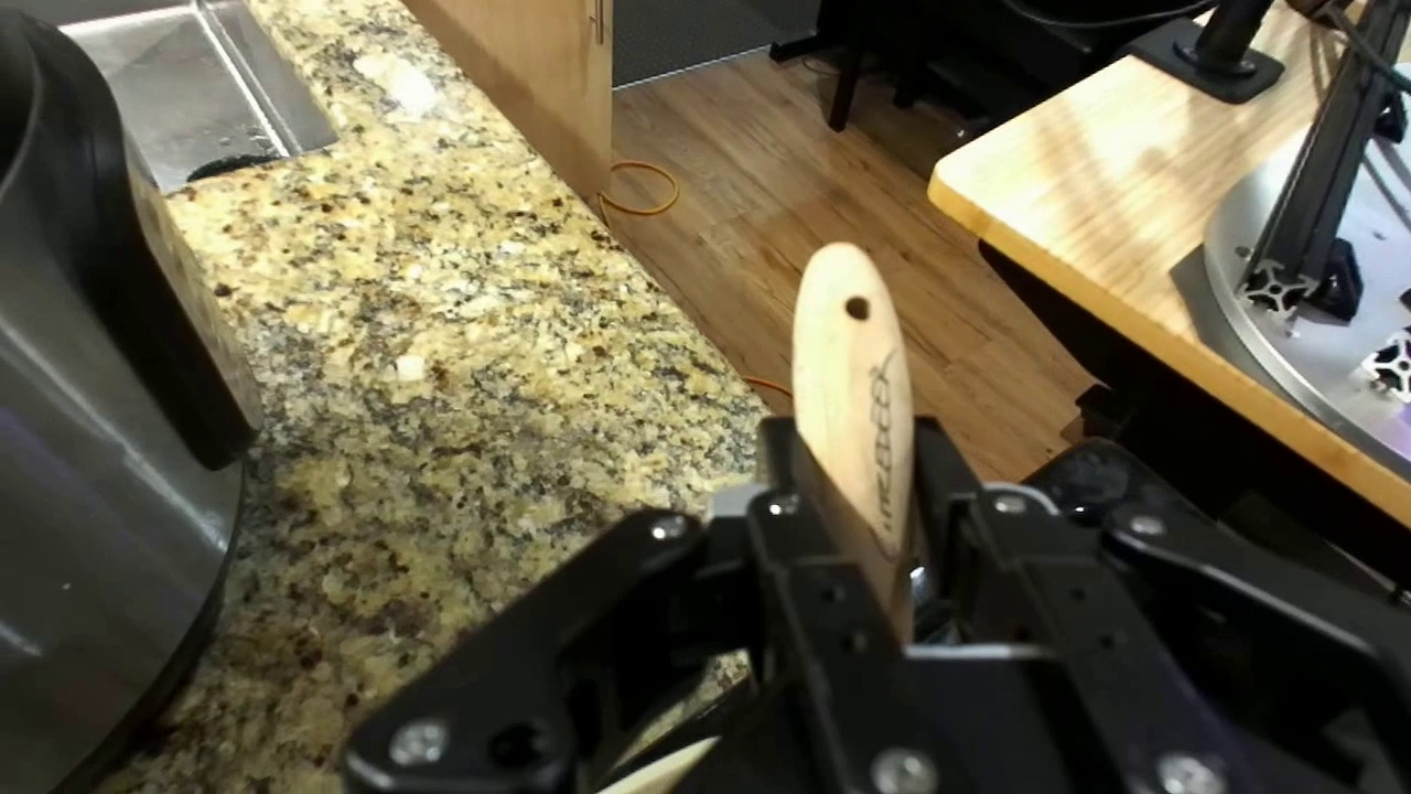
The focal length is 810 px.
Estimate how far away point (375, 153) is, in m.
0.465
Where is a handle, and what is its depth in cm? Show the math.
Pixel: (854, 411)
Opposite edges: (808, 447), (912, 439)
Apparent size = sqrt((912 - 808)**2 + (447 - 439)**2) = 104 px
Physical size ~ 1.9 cm
Distance = focal length * physical size / apparent size = 810 * 1.9 / 104 = 14.8 cm
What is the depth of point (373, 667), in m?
0.283
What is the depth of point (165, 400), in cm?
22.3
